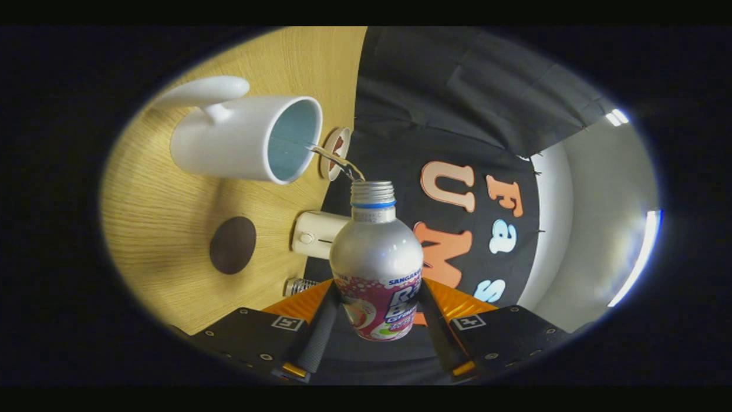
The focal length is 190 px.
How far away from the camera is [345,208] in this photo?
78.7cm

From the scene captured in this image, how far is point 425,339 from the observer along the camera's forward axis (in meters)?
0.692

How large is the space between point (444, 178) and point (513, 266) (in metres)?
0.699

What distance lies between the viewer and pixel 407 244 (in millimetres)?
111

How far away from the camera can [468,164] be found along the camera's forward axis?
85.8 centimetres

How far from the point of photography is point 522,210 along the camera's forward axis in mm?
831

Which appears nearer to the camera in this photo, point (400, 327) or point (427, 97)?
point (400, 327)

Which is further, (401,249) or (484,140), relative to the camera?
(484,140)

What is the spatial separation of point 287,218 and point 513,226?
106.8 centimetres

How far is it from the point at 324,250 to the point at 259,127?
1.401ft

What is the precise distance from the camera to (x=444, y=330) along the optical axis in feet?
0.228

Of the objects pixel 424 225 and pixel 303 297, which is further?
pixel 424 225

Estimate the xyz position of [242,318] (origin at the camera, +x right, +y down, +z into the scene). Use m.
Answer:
(-0.064, 0.064, 0.065)

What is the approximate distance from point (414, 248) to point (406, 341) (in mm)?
938

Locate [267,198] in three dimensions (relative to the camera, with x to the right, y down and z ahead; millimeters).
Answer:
(-172, -17, 306)

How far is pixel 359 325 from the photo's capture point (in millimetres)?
126

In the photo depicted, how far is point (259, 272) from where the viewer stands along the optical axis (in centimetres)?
33.2
